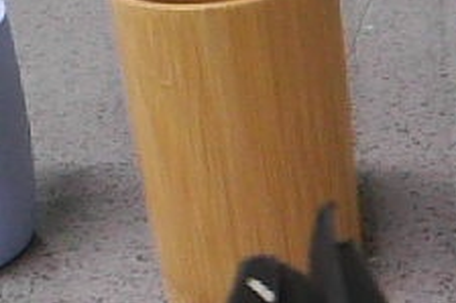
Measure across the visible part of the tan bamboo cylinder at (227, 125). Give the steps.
Actual size ~ 7.6 cm
Edges: (136, 143), (348, 103)
Apparent size = sqrt((348 - 136)**2 + (143 - 103)**2) = 216 px
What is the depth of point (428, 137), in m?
0.481
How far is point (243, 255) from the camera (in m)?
0.351
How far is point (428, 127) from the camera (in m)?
0.492
